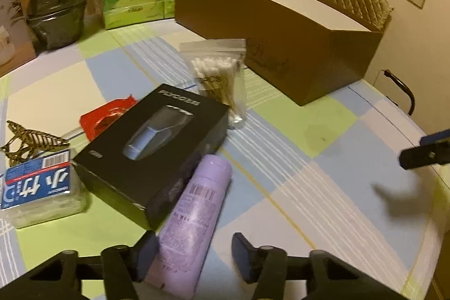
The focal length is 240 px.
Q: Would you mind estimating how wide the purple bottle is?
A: about 3.4 cm
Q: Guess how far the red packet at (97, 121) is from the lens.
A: about 23.0 cm
